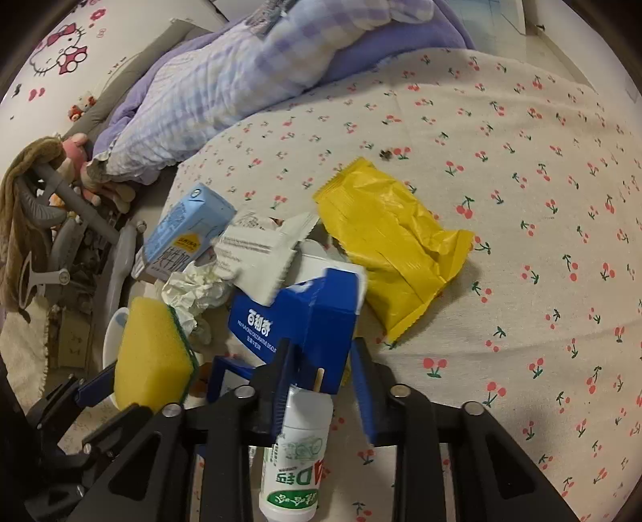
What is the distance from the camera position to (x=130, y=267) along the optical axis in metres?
0.891

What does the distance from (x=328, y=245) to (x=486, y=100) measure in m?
0.213

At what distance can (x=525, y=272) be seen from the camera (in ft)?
0.378

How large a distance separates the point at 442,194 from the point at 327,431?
165mm

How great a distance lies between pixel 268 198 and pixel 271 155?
6.0 centimetres

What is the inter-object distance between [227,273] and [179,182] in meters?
0.299

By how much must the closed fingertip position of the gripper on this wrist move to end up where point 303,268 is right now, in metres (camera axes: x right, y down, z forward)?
(-0.013, -0.045, 0.019)

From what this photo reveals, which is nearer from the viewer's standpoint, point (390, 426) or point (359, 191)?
point (390, 426)

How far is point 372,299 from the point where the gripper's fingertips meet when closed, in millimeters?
41

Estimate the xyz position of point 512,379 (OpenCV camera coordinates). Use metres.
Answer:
(0.108, 0.055, 0.102)

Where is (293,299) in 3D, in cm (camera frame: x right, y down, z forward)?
(-1.5, 0.9, 12.7)

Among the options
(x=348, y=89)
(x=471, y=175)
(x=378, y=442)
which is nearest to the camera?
(x=378, y=442)

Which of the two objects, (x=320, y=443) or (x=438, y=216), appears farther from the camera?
(x=438, y=216)

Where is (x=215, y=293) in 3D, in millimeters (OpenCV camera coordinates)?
(-82, 8, 177)

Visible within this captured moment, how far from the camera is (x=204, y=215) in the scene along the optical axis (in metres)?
0.192

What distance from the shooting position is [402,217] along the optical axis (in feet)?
0.472

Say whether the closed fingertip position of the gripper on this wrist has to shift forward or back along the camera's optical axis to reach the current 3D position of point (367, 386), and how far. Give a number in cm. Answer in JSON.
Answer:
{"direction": "back", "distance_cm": 4.9}

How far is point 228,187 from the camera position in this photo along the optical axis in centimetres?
25.3

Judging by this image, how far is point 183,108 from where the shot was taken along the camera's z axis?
371mm

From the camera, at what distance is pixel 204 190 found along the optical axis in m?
0.190

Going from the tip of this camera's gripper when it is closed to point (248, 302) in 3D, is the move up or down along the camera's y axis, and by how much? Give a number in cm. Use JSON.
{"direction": "up", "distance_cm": 2.3}

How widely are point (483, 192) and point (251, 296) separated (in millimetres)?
175

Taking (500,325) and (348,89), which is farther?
(348,89)

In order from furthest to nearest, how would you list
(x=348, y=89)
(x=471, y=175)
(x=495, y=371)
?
(x=348, y=89) → (x=471, y=175) → (x=495, y=371)

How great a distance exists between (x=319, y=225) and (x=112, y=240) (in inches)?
51.81

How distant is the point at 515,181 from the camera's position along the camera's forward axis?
5.09 inches

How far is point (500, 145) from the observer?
0.455 feet
